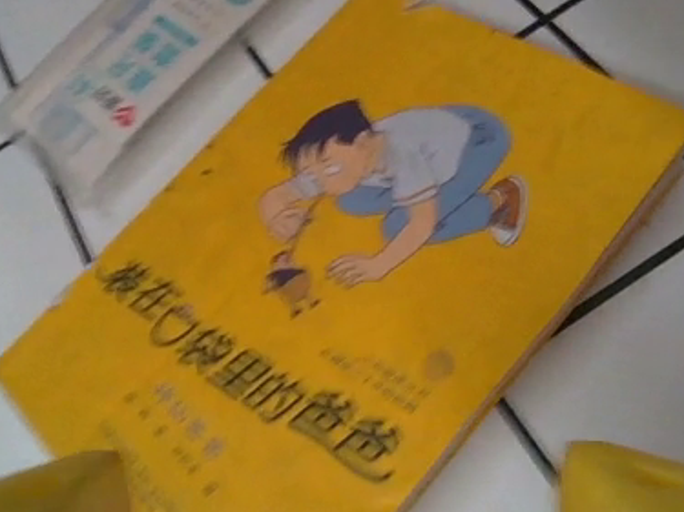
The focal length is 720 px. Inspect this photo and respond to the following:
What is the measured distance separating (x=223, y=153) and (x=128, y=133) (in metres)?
0.050

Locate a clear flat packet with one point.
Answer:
(207, 0)

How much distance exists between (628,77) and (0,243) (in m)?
0.254

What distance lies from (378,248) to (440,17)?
0.095 metres

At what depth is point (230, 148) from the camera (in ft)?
0.892

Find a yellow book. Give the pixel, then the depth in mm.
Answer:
[352,323], 230 mm

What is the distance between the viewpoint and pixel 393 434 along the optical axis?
0.212 meters

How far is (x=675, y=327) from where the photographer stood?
0.733 feet

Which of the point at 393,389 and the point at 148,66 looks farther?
the point at 148,66

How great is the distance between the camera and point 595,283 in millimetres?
234

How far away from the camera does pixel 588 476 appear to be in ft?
0.278

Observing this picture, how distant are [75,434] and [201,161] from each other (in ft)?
0.351

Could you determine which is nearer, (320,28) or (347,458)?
(347,458)

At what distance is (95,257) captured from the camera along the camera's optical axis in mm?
280

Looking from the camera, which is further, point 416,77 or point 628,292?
point 416,77

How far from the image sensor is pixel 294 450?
218 millimetres

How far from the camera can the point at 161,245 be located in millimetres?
261

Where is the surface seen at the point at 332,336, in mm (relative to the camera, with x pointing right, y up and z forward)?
(-3, -25, 230)

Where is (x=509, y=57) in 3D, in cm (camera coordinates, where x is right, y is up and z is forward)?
(5.8, 6.9, 24.8)
